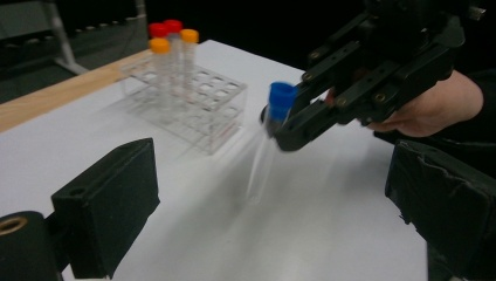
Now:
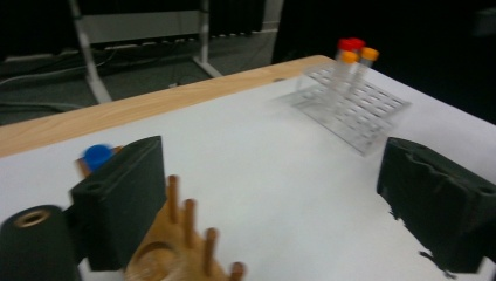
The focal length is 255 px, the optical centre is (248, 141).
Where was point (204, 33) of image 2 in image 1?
[57, 28]
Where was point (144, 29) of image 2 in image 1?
out of view
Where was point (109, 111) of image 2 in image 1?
out of view
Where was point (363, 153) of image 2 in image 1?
[209, 152]
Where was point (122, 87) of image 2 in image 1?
out of view
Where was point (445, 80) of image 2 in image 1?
[308, 43]
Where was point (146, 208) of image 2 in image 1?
on the gripper
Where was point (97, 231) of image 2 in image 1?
on the gripper
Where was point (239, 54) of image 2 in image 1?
[115, 47]
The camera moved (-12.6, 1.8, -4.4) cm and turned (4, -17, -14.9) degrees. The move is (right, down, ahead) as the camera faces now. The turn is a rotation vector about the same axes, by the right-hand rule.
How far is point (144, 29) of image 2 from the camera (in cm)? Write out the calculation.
Same point in image 1: out of view, so can't triangulate
Estimated depth ≈ 157.2 cm
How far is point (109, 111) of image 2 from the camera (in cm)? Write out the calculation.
Same point in image 1: out of view, so can't triangulate
Estimated depth ≈ 41.0 cm
